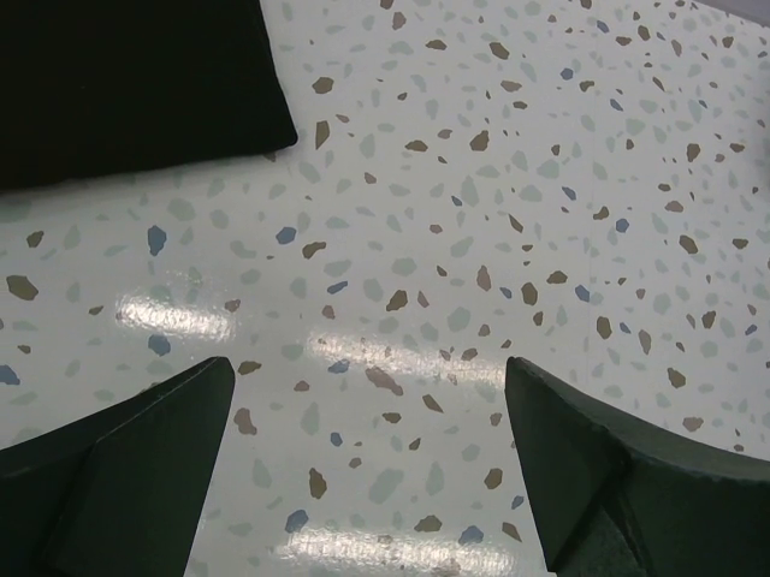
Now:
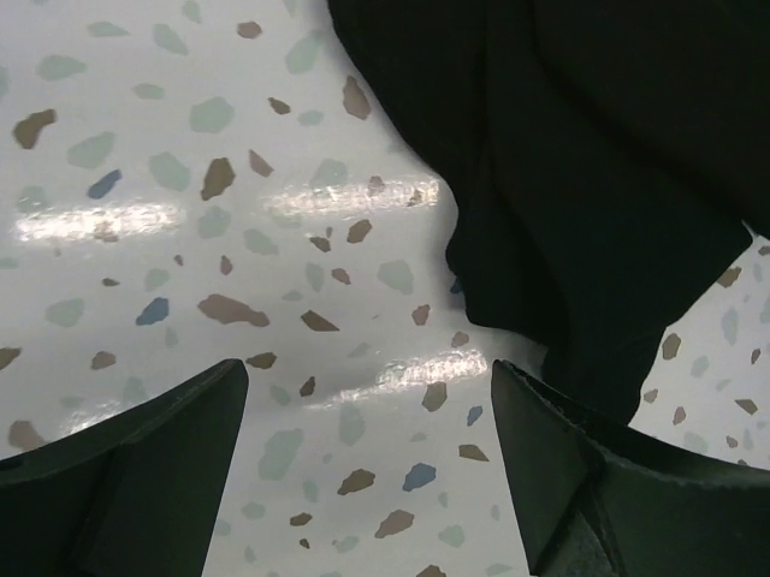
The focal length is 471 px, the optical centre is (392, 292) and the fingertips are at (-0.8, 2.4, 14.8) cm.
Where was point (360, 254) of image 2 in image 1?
[467, 369]
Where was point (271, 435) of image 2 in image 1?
[383, 470]
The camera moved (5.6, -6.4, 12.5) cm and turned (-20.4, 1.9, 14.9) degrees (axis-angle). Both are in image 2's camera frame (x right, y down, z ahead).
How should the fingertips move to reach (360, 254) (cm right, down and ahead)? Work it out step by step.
In image 1: (467, 369)
Lens distortion: small
With the camera's turn undone = (467, 369) rotated by (20.4, -1.9, -14.9) degrees = (447, 181)
Shift in x = 447 - 360 = 87 px
Pixels from centre = 447 - 392 = 55 px
Depth = (focal length · move right - pixels from centre · move ahead) / shift = (471 · 5.6 - 55 · 12.5) / 87 = (2637.6 - 687.5) / 87 = 1950.1 / 87 = 22.4 cm
Right of the camera = (x - centre x) · depth / focal length = (360 - 392) · 22.4 / 471 = -1.5 cm
Down from the camera = (y - centre y) · depth / focal length = (254 - 292) · 22.4 / 471 = -1.8 cm
From the fingertips = (right, down, depth) - fingertips = (-1.5, -1.8, 22.4) - (-0.8, 2.4, 14.8) = (-0.7, -4.2, 7.6) cm
Is that point where the fingertips would close? no
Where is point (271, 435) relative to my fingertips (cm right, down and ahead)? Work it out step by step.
In image 1: (383, 470)
Lens distortion: small
With the camera's turn undone = (383, 470) rotated by (20.4, -1.9, -14.9) degrees = (391, 295)
Shift in y = 295 - 435 = -140 px
Pixels from centre = 295 - 292 = 3 px
Depth = (focal length · move down - pixels from centre · move ahead) / shift = (471 · (-6.4) - 3 · 12.5) / (-140) = (-3014.4 - 37.5) / (-140) = -3051.9 / (-140) = 21.8 cm
Right of the camera = (x - centre x) · depth / focal length = (271 - 392) · 21.8 / 471 = -5.6 cm
Down from the camera = (y - centre y) · depth / focal length = (435 - 292) · 21.8 / 471 = 6.6 cm
From the fingertips = (right, down, depth) - fingertips = (-5.6, 6.6, 21.8) - (-0.8, 2.4, 14.8) = (-4.8, 4.2, 7.0) cm
Is that point where the fingertips would close? no
